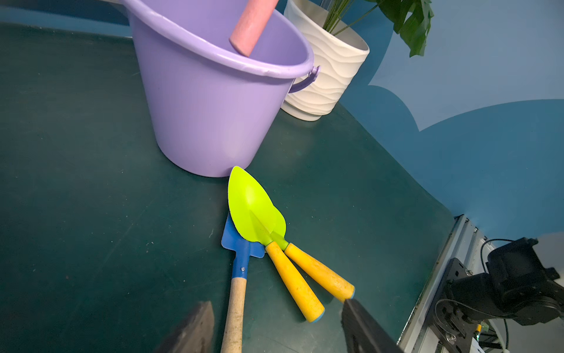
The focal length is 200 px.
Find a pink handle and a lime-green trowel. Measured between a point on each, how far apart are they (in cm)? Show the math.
Pink handle: pixel (247, 37), depth ≈ 19.0 cm
Lime-green trowel: pixel (259, 221), depth ≈ 27.1 cm
Gap across the image ≈ 17.9 cm
Depth gap = 27.1 - 19.0 = 8.1 cm
Straight-line distance = √(gap across the image² + depth gap²) = √(17.9² + 8.1²) = 19.6 cm
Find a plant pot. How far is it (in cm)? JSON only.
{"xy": [341, 53], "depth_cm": 37.4}
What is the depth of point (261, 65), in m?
0.17
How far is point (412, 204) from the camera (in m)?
0.47
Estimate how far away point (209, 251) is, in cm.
23.7
